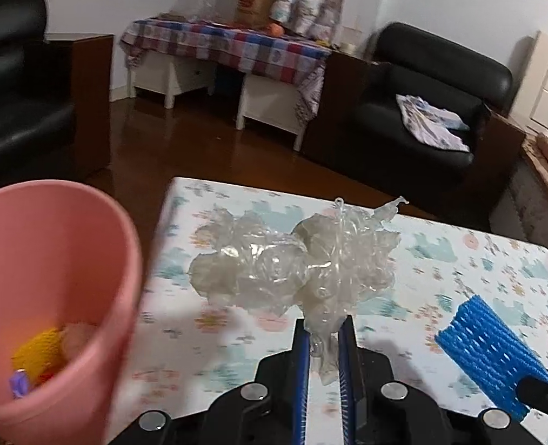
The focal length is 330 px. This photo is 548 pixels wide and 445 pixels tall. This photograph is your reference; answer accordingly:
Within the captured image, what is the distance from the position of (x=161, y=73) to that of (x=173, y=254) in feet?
6.237

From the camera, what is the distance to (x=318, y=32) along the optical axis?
1726mm

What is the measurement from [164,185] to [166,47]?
0.977 metres

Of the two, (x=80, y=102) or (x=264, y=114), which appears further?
(x=264, y=114)

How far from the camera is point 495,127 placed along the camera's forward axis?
1.072m

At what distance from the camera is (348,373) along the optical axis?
0.269 feet

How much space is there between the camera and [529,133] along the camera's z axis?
1.330 metres

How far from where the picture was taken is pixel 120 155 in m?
1.366

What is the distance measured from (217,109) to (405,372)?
6.545ft

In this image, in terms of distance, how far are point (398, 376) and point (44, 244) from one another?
349 mm

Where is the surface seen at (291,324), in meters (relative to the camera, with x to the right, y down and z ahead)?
(0.012, 0.075, 0.240)

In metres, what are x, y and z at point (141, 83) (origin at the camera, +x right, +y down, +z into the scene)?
(-0.880, -0.894, 1.911)

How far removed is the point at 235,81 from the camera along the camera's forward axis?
210.7 cm

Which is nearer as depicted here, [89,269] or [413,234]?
[89,269]

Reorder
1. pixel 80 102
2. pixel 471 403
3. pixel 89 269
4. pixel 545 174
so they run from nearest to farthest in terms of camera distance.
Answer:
1. pixel 471 403
2. pixel 89 269
3. pixel 545 174
4. pixel 80 102

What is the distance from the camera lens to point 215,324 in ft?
0.742

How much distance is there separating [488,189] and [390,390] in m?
1.432

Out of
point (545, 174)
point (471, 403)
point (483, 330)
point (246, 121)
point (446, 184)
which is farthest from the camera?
point (246, 121)

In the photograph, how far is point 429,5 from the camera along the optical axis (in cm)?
150.9

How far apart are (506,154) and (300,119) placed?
36.29 inches

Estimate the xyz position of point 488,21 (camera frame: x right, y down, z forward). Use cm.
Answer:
(118.3, -122.0, 137.9)

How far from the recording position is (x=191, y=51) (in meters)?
1.606

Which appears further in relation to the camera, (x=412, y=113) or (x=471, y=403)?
(x=412, y=113)
